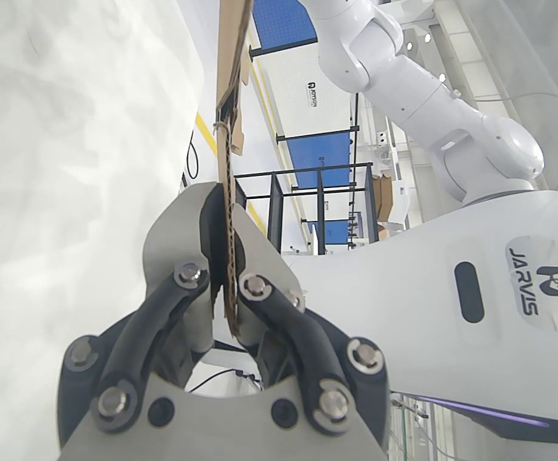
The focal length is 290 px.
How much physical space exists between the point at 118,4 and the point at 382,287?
521mm

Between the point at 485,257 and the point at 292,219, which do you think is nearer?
the point at 485,257

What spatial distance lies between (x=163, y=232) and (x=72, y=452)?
6.6cm

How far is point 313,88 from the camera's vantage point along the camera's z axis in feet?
11.549

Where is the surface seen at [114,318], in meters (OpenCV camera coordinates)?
(-0.195, 0.107, 0.325)

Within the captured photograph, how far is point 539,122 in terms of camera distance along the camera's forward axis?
3.989 metres

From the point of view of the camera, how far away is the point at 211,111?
203.3cm

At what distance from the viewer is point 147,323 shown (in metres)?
0.073

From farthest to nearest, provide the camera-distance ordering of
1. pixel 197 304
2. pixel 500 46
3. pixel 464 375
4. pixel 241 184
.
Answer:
pixel 500 46 > pixel 241 184 > pixel 464 375 > pixel 197 304

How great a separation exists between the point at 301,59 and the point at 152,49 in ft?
10.981

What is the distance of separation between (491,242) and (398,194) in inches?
68.96

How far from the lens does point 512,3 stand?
3917 millimetres

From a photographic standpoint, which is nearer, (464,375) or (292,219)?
(464,375)

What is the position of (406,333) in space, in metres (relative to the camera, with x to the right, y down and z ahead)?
(0.158, 0.128, 0.400)

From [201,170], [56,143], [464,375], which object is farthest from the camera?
[201,170]

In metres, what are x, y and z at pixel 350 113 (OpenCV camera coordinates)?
(0.916, -1.493, 3.799)

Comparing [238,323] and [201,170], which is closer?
[238,323]

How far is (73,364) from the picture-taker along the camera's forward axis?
0.210 ft

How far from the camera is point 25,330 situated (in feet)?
0.684

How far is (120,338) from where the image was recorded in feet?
0.224

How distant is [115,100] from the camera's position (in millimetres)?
319

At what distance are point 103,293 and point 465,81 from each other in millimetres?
5764

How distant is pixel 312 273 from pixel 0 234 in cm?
43.2
